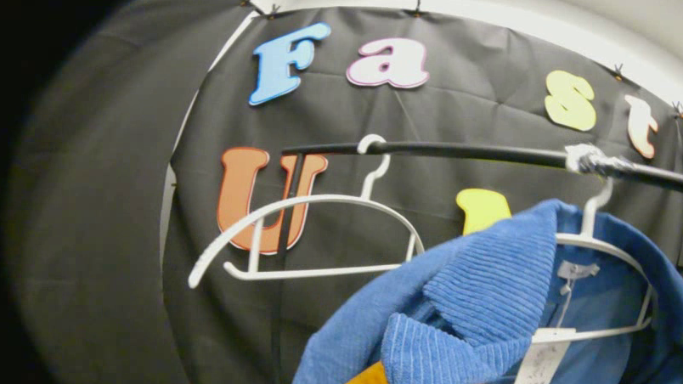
Query: I need the actual distance from pixel 372,240 to pixel 634,252, not the on-screen one.
Result: Approximately 49.5 centimeters.
Query: Determine the additional camera distance of pixel 383,223 over pixel 634,252.
Result: Approximately 46.4 centimeters.
Query: what depth is pixel 272,56 at
Result: Approximately 70.8 centimeters.
